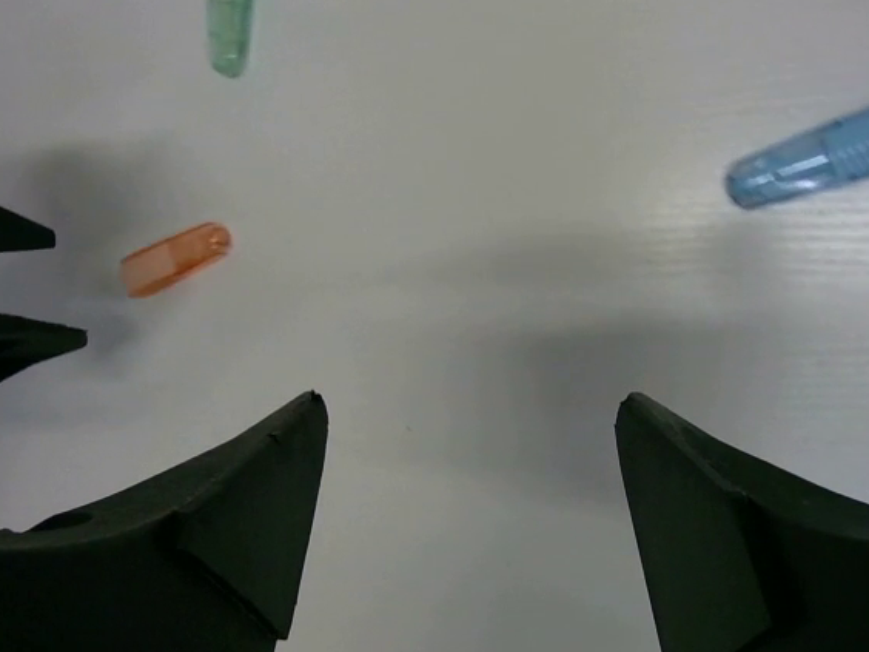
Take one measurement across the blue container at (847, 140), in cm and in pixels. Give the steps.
True span: about 2.4 cm
Edges: (839, 119), (862, 178)
Span in pixels = sqrt((862 - 839)^2 + (178 - 119)^2) = 63 px
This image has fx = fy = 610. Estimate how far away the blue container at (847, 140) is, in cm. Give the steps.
Distance from the camera = focal length * true span / span in pixels = 610 * 2.4 / 63 = 23.2 cm
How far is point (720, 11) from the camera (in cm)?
24.6
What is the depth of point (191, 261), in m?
0.362
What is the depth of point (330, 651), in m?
0.355
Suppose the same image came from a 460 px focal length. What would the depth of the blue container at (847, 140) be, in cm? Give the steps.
Distance from the camera = focal length * true span / span in pixels = 460 * 2.4 / 63 = 17.5 cm
